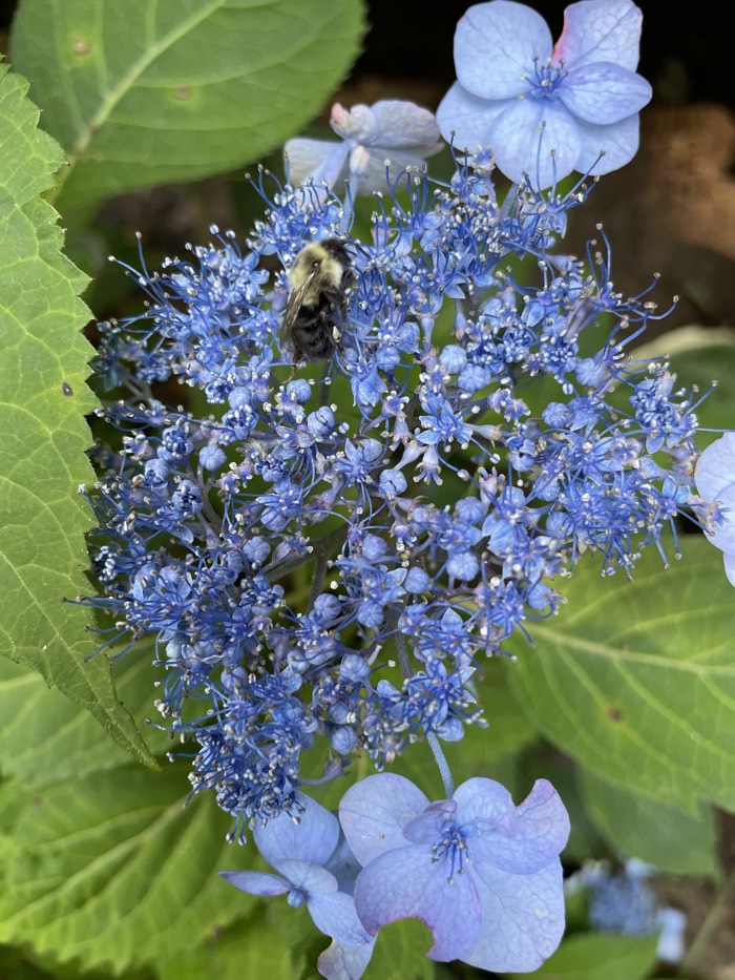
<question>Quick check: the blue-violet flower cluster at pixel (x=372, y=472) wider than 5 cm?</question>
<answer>Yes</answer>
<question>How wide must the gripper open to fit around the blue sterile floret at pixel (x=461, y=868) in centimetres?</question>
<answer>3 cm</answer>
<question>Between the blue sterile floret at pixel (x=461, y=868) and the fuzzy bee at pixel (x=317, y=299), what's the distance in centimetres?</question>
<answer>7 cm</answer>
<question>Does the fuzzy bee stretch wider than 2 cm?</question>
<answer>No</answer>
